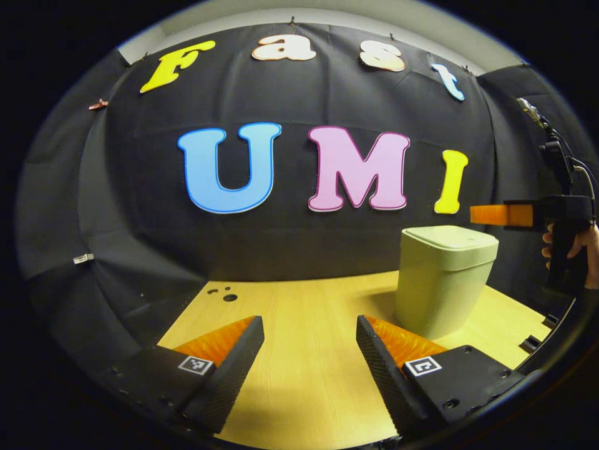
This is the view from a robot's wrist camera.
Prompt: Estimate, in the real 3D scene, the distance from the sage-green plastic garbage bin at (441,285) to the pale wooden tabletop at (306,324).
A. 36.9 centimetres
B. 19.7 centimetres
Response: A. 36.9 centimetres

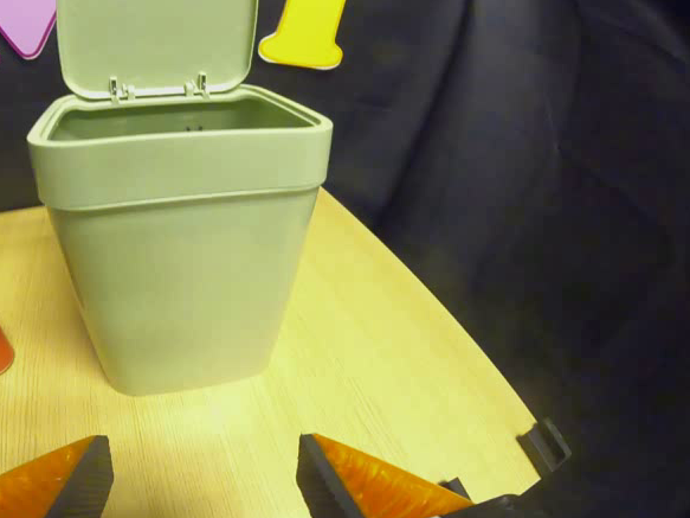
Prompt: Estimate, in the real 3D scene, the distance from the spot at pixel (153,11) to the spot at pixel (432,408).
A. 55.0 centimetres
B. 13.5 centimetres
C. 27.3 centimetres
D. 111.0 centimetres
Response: A. 55.0 centimetres

